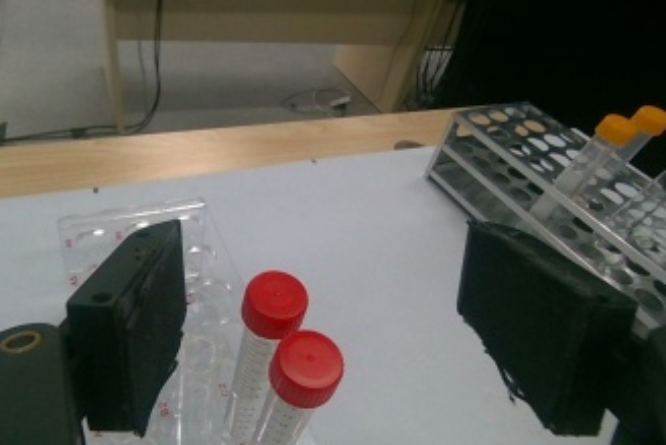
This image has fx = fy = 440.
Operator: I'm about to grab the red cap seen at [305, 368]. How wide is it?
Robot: 2.0 centimetres
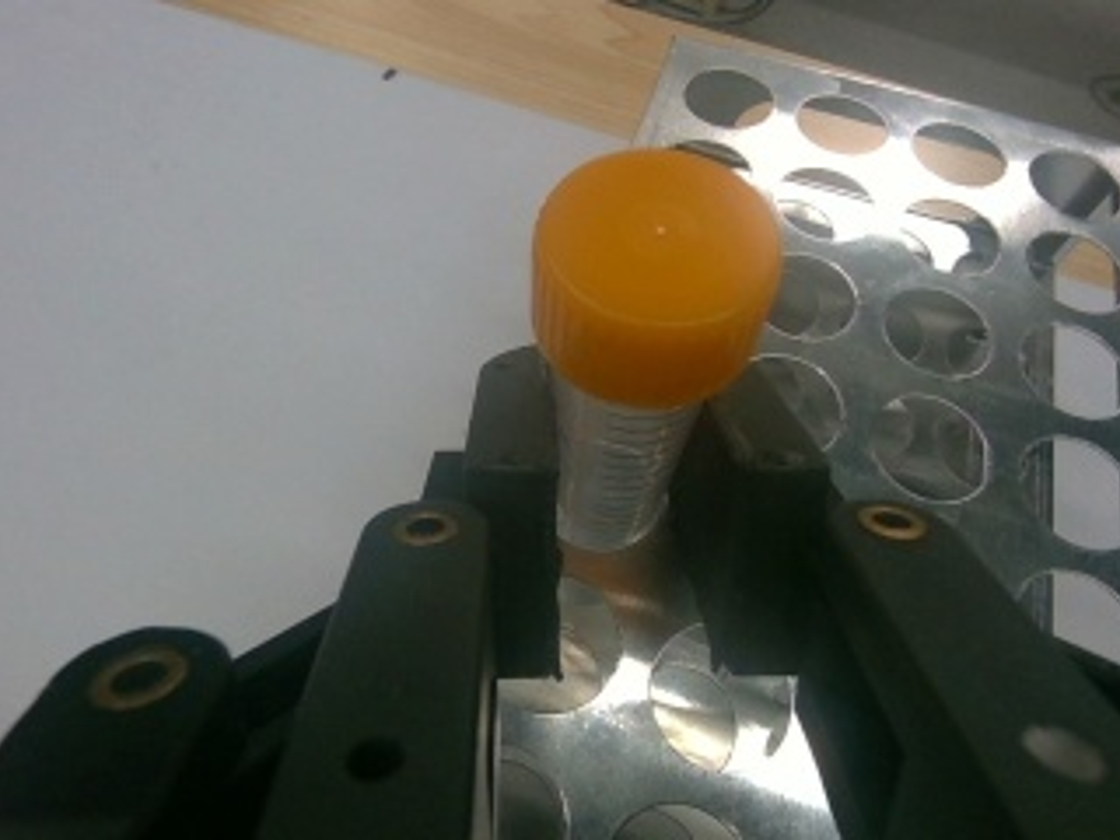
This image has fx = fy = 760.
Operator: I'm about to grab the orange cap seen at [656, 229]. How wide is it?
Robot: 1.7 centimetres
